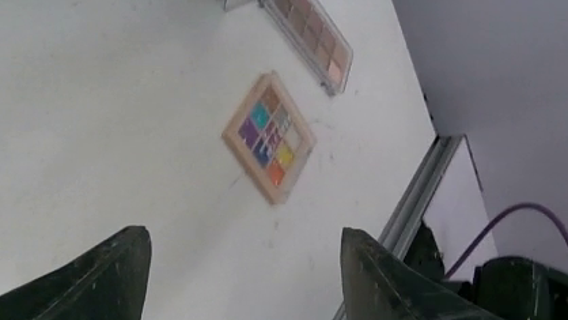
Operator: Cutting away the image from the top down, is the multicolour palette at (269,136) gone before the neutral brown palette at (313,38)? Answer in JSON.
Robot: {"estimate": "no"}
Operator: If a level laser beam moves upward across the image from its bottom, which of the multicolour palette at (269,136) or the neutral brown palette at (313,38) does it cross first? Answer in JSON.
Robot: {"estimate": "the multicolour palette"}
